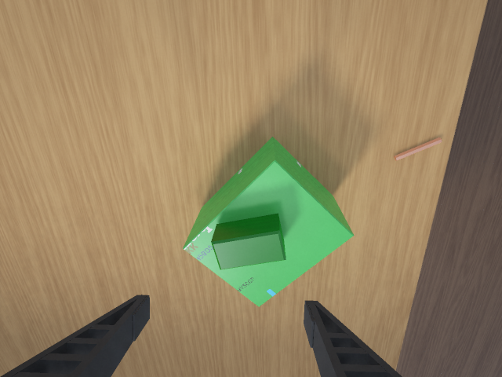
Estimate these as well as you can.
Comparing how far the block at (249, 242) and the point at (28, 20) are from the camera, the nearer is the block at (249, 242).
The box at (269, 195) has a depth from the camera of 0.21 metres.
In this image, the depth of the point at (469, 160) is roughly 0.89 metres.
